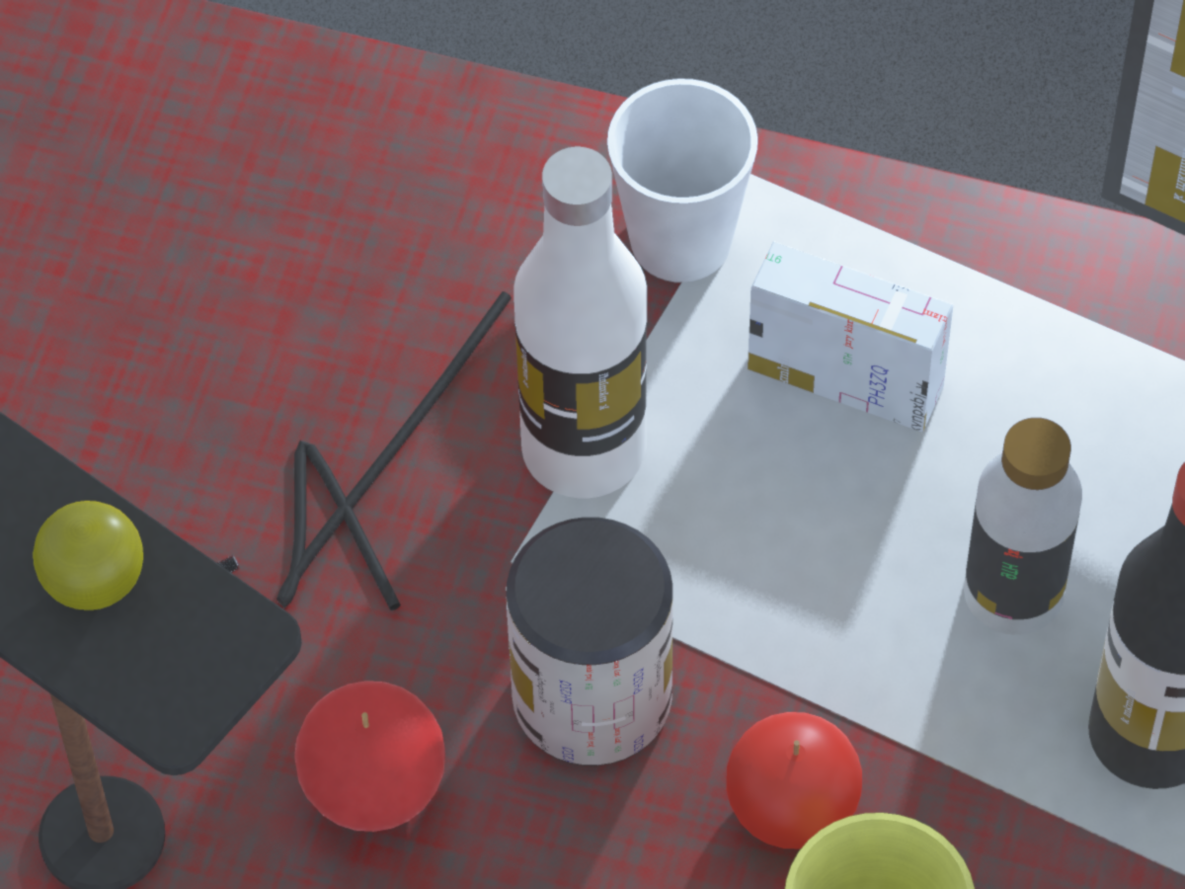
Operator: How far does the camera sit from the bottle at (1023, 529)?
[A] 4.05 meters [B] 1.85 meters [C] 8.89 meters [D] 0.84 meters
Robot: B
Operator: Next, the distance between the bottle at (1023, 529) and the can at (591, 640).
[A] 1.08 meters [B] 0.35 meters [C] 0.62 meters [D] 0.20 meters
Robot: D
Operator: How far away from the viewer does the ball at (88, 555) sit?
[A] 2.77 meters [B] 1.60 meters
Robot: B
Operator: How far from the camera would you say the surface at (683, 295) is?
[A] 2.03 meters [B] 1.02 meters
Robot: A
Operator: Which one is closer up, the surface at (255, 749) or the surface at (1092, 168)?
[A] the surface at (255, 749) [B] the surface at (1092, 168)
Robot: A
